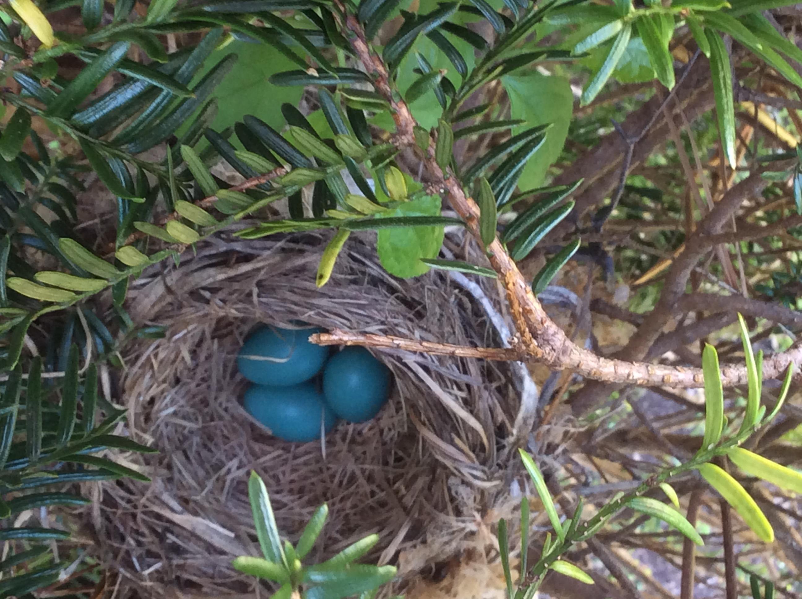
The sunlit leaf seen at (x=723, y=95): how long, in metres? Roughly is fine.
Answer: 0.03 m
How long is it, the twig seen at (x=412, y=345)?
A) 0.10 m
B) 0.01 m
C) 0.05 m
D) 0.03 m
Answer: C) 0.05 m
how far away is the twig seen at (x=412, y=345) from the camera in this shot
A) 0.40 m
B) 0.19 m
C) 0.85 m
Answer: B) 0.19 m
